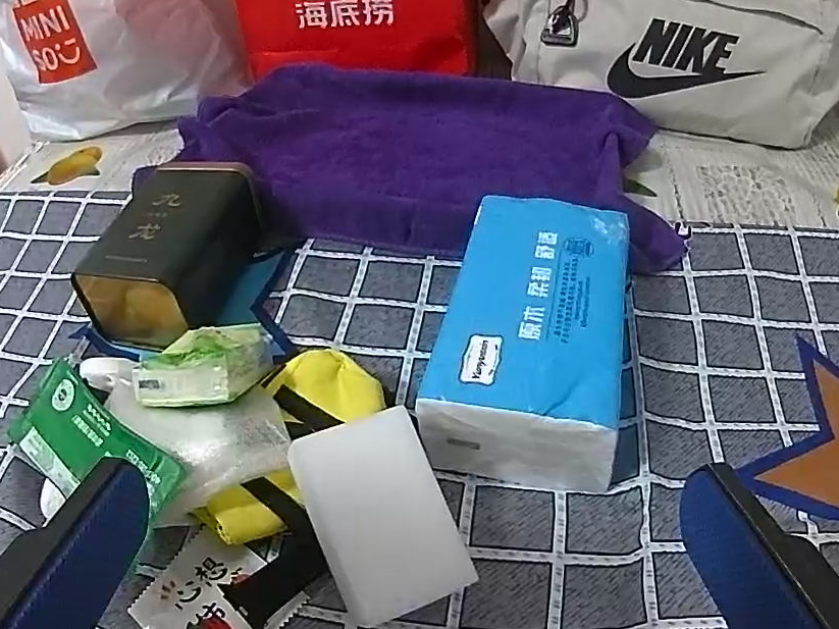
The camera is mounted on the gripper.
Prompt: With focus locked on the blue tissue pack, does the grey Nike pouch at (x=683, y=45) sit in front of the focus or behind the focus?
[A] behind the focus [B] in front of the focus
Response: [A]

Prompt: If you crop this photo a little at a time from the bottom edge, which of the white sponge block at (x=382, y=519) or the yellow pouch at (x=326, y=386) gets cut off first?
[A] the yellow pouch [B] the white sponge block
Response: [B]

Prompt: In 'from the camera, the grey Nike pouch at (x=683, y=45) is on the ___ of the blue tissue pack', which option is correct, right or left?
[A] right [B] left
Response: [A]

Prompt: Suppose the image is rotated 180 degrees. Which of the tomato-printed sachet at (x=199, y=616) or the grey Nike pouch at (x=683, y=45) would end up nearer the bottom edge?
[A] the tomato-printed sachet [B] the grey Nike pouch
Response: [B]

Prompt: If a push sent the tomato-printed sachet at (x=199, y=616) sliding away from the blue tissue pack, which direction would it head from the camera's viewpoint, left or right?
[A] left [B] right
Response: [A]

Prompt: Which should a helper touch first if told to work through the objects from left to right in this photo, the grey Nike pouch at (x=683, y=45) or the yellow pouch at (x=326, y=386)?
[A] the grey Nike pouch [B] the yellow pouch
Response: [B]

